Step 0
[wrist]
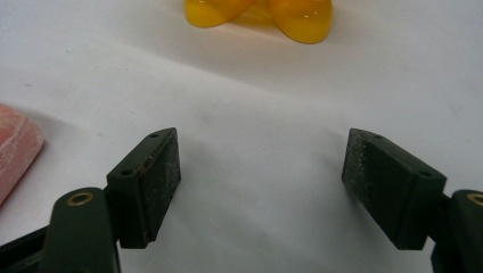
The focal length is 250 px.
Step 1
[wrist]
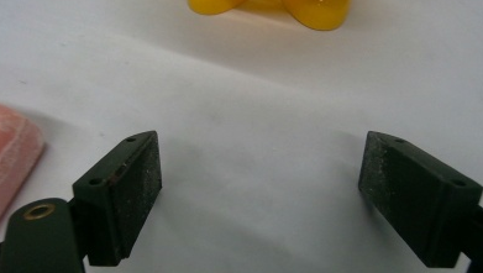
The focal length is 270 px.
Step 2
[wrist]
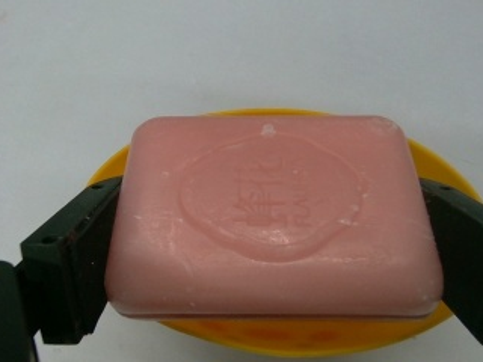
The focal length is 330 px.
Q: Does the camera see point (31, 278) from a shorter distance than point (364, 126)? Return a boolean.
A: True
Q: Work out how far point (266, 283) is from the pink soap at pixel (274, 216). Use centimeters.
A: 1.4 centimeters
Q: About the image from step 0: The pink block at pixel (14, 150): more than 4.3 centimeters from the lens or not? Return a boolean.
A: True
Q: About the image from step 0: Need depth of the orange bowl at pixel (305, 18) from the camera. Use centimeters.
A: 13.1 centimeters
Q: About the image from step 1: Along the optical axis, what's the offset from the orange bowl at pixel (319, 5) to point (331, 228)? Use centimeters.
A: -3.5 centimeters
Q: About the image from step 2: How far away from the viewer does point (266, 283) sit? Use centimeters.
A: 6.7 centimeters
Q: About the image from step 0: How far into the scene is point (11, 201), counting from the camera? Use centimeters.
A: 9.9 centimeters
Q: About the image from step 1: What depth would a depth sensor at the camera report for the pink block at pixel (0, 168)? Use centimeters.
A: 9.4 centimeters
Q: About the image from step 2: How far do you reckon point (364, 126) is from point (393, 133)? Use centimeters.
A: 0.7 centimeters
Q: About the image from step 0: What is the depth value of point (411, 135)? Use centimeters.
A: 11.3 centimeters
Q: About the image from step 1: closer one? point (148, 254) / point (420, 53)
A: Point (148, 254)
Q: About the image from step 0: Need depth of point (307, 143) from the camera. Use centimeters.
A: 11.1 centimeters
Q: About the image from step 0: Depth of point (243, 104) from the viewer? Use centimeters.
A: 12.1 centimeters
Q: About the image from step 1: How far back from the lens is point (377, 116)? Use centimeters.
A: 11.7 centimeters
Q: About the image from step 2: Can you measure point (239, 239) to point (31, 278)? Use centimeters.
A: 4.1 centimeters
